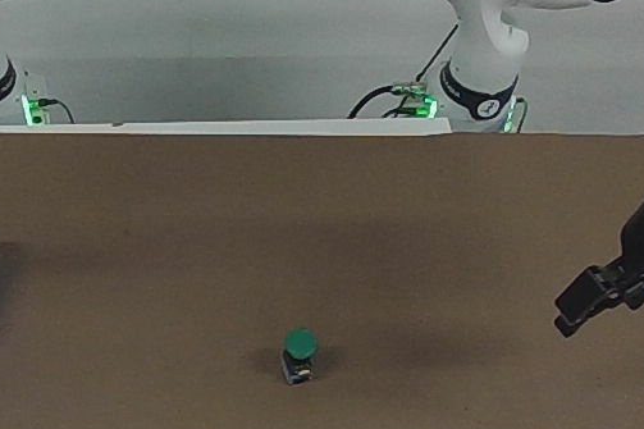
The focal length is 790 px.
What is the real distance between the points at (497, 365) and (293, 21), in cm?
110.6
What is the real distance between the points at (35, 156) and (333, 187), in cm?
45.7
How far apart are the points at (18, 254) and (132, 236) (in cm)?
16.0
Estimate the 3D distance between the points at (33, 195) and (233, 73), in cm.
91.9
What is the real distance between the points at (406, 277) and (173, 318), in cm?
32.6
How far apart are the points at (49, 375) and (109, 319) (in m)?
0.109
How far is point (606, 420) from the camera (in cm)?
96.2
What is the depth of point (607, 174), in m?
1.202
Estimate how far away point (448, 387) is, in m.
0.988
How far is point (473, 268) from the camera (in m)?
1.096
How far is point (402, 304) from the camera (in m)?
1.061
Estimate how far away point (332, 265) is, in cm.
109.8
